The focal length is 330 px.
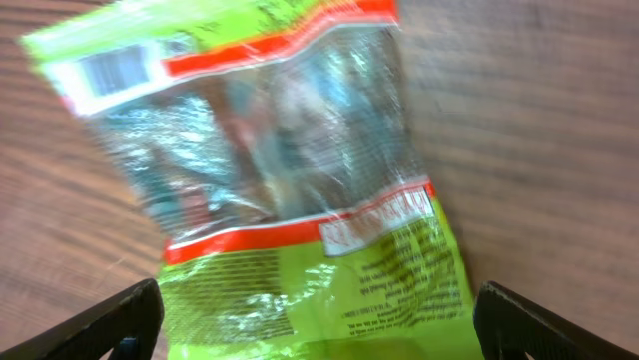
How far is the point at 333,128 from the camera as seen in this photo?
13.9 cm

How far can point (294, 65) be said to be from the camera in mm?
137

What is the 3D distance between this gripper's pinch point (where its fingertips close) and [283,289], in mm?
45

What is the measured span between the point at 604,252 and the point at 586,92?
0.210 feet

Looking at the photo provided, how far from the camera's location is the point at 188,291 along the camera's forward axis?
0.461ft

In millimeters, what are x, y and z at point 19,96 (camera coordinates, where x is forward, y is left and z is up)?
(165, 153, 42)

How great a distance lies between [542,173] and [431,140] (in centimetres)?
4.5

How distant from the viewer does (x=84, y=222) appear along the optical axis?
17.1cm

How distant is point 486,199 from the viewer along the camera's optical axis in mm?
134

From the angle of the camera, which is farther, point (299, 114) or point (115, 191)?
point (115, 191)

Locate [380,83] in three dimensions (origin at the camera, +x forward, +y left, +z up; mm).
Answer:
(133, -27, 39)

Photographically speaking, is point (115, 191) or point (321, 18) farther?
point (115, 191)

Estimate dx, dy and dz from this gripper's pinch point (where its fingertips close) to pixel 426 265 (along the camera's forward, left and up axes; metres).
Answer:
(0.038, -0.046, -0.001)

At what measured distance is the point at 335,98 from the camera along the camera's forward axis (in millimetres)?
137

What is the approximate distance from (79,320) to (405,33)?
13.7cm

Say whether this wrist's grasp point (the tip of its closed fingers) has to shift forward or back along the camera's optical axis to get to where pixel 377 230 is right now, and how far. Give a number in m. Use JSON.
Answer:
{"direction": "forward", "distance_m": 0.039}

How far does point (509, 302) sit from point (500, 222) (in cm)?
6.5

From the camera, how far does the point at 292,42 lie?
0.135 meters

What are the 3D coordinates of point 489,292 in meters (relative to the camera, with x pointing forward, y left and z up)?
(0.087, -0.047, -0.031)

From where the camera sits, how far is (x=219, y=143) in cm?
14.5

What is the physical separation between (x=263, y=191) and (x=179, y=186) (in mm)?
40

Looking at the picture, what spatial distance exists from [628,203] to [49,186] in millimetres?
268

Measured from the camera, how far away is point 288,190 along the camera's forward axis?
142 mm

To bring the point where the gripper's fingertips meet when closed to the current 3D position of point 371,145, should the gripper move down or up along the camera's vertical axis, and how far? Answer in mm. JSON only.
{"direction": "up", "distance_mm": 49}

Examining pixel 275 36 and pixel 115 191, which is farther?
pixel 115 191
